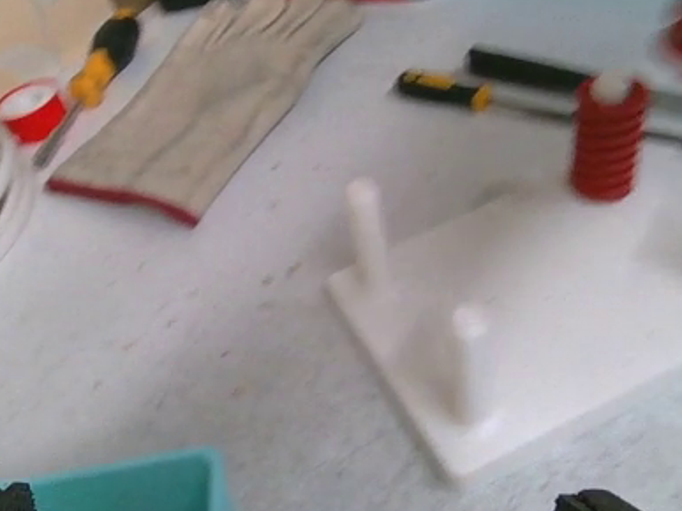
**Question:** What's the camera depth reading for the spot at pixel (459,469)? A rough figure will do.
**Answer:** Approx. 25 cm

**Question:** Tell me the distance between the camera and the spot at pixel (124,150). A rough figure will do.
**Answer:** Approx. 45 cm

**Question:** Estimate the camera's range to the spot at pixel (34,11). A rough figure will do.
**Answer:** Approx. 58 cm

